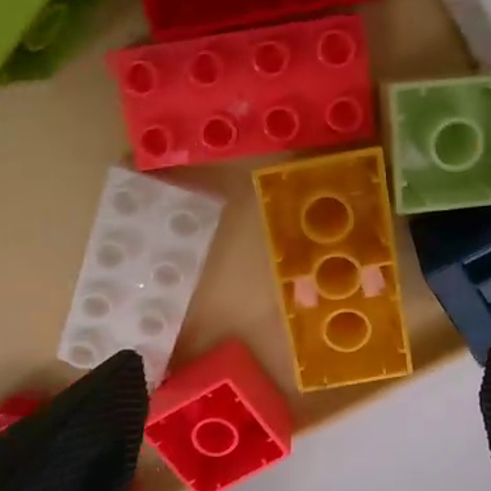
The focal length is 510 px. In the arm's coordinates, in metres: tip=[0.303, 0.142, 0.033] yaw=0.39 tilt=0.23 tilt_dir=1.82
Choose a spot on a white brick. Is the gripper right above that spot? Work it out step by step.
White brick: pixel (138, 271)
Going straight down, the gripper lands at: (310, 286)
Gap right in the image ~ -0.048 m
Gap up in the image ~ 0.000 m
Image right, in the arm's axes = (cos(yaw), sin(yaw)) = (cos(0.39), sin(0.39)) = (0.925, 0.380)
Image up, in the arm's axes = (-sin(yaw), cos(yaw)) = (-0.380, 0.925)
Move = gap right * image right + gap up * image up = -0.048 * (0.925, 0.380) + 0.000 * (-0.380, 0.925) = (-0.044, -0.018) m
New position = tip + move = (0.303, 0.142) + (-0.044, -0.018) = (0.259, 0.124) m
Distance to move = sqrt((-0.044)**2 + (-0.018)**2) = 0.048 m
Lined up (within 0.02 m)? 0.048 >= 0.02, so no
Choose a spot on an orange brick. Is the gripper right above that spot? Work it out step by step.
Orange brick: pixel (338, 276)
Going straight down, the gripper lands at: (310, 286)
Gap right in the image ~ 0.007 m
Gap up in the image ~ 0.001 m
Image right, in the arm's axes = (cos(yaw), sin(yaw)) = (cos(0.39), sin(0.39)) = (0.925, 0.380)
Image up, in the arm's axes = (-sin(yaw), cos(yaw)) = (-0.380, 0.925)
Move = gap right * image right + gap up * image up = 0.007 * (0.925, 0.380) + 0.001 * (-0.380, 0.925) = (0.006, 0.004) m
New position = tip + move = (0.303, 0.142) + (0.006, 0.004) = (0.309, 0.146) m
Distance to move = sqrt(0.006**2 + 0.004**2) = 0.007 m
Lined up (within 0.02 m)? 0.007 < 0.02, so yes
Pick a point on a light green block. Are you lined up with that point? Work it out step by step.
Light green block: pixel (456, 146)
Going straight down, the gripper lands at: (310, 286)
Gap right in the image ~ 0.036 m
Gap up in the image ~ 0.036 m
Image right, in the arm's axes = (cos(yaw), sin(yaw)) = (cos(0.39), sin(0.39)) = (0.925, 0.380)
Image up, in the arm's axes = (-sin(yaw), cos(yaw)) = (-0.380, 0.925)
Move = gap right * image right + gap up * image up = 0.036 * (0.925, 0.380) + 0.036 * (-0.380, 0.925) = (0.020, 0.047) m
New position = tip + move = (0.303, 0.142) + (0.020, 0.047) = (0.323, 0.189) m
Distance to move = sqrt(0.020**2 + 0.047**2) = 0.051 m
Lined up (within 0.02 m)? 0.051 >= 0.02, so no
